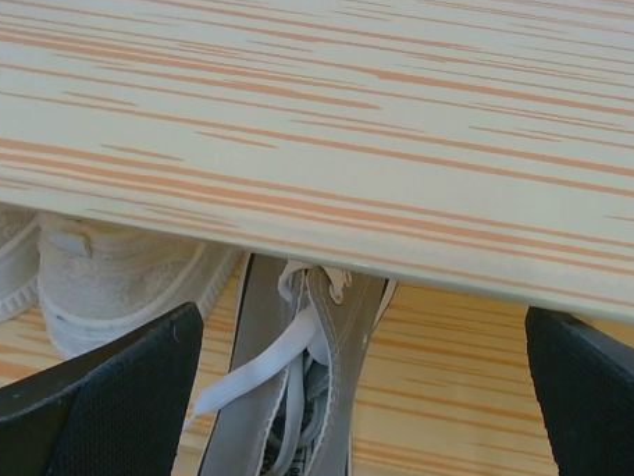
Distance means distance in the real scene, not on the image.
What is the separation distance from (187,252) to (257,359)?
0.294ft

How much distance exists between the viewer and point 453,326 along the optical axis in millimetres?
303

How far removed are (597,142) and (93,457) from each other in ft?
0.49

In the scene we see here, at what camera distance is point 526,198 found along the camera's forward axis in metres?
0.14

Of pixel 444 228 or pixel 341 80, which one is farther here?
pixel 341 80

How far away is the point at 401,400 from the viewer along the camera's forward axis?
0.28 metres

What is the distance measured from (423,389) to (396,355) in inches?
0.91

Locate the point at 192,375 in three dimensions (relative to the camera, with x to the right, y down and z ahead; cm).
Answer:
(-3.2, 3.6, 14.5)

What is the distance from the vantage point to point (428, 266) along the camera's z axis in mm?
125

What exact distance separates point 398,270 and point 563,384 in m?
0.04

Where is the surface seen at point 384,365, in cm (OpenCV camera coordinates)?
(3.6, 6.8, 28.8)

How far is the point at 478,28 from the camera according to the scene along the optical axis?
199mm

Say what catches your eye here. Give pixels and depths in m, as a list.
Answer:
- cabinet (358, 75): 0.176 m
- grey shoe (281, 437): 0.222 m

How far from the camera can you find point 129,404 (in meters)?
0.11

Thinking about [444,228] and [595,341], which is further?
[444,228]

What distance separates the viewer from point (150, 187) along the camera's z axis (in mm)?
141

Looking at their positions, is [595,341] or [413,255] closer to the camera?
[595,341]

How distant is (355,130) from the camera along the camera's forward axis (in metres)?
0.16
